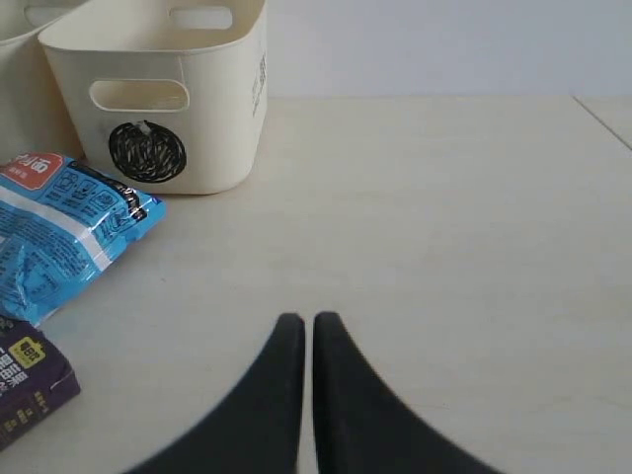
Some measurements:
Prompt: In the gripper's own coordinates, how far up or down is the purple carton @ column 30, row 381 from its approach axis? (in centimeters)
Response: down: 11.2 cm

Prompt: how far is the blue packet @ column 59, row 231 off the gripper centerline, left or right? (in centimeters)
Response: left: 17.9 cm

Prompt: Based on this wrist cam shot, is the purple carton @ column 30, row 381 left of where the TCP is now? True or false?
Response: true

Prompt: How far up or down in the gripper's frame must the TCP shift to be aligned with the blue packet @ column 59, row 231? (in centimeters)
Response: down: 6.1 cm

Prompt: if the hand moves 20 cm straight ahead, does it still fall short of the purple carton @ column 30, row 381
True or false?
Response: false

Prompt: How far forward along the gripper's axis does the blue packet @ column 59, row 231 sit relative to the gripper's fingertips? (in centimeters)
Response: 22.6 cm

